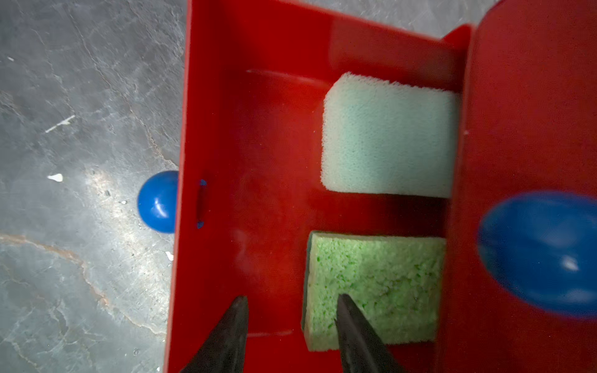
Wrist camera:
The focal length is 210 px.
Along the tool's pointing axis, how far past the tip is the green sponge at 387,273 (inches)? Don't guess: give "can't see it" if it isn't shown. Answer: 1.7 inches
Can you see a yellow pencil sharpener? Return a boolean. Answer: false
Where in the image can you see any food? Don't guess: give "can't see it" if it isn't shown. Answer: can't see it
